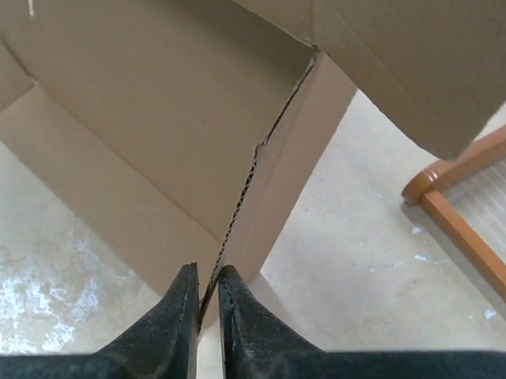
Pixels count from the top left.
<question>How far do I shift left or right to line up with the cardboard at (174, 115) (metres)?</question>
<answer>Left by 0.020 m.</answer>
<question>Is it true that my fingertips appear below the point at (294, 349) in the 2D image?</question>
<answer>No.</answer>
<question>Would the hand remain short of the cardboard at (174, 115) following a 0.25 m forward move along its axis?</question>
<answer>No.</answer>
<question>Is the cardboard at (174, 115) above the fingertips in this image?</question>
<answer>Yes.</answer>
